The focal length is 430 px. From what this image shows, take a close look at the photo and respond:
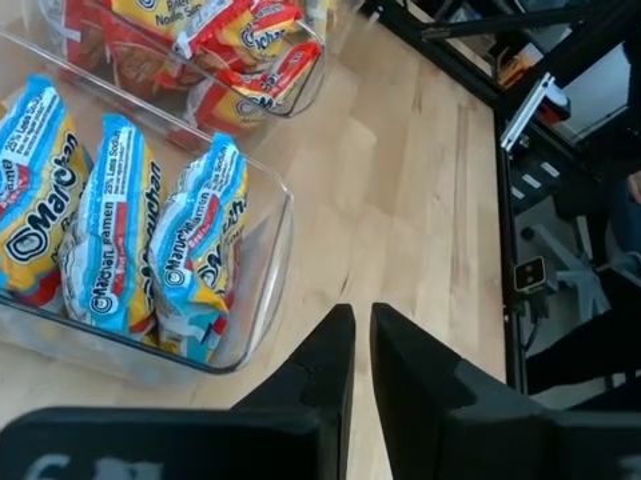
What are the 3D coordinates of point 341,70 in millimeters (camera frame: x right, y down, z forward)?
(30, -247, 629)

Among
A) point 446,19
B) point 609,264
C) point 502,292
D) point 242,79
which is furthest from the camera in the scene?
point 609,264

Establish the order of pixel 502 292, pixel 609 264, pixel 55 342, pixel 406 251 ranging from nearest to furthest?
pixel 55 342 < pixel 406 251 < pixel 502 292 < pixel 609 264

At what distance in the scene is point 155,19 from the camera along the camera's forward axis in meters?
0.354

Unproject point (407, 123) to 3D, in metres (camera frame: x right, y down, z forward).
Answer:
(0.132, -0.176, 0.653)

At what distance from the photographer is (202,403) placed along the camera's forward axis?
0.312 m

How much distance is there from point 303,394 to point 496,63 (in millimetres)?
986

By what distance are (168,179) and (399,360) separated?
0.357m

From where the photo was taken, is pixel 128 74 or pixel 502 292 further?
pixel 502 292

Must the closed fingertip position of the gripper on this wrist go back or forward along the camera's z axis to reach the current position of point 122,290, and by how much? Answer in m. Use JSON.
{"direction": "forward", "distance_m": 0.115}

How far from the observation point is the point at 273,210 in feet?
1.420

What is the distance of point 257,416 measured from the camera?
0.035 metres

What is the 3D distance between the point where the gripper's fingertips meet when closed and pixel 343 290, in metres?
0.324

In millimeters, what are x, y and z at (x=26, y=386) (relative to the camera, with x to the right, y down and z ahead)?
(-182, 90, 263)

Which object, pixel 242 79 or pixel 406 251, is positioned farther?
pixel 406 251

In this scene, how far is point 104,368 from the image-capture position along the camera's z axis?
0.286 m

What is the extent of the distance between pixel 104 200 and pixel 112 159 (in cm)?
2.7

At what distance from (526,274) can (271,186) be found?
1.168 feet

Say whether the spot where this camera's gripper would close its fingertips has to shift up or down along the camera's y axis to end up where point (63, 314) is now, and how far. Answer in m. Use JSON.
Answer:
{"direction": "down", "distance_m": 0.022}

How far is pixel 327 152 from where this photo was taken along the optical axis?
0.522 m

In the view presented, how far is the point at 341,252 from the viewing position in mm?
455

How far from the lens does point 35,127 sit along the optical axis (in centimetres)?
23.9

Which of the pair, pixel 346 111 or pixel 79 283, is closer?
pixel 79 283

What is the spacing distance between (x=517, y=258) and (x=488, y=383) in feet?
2.007

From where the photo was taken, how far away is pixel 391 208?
1.754 feet

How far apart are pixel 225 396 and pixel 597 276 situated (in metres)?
2.522

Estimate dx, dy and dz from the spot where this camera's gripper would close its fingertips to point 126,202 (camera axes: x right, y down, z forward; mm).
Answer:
(-121, -42, 136)
